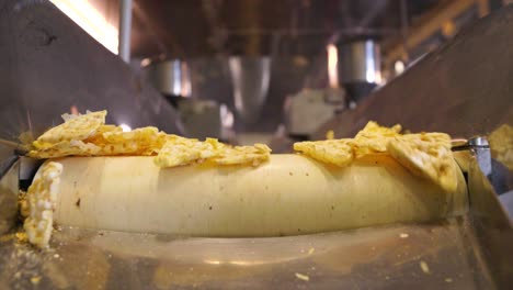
How far does the white conveyor roller extend at its longest, in millimeters?
Answer:
Estimated 240mm.
How far from the camera would you say the white conveyor roller is, in millimeters?
Answer:
245mm or so.
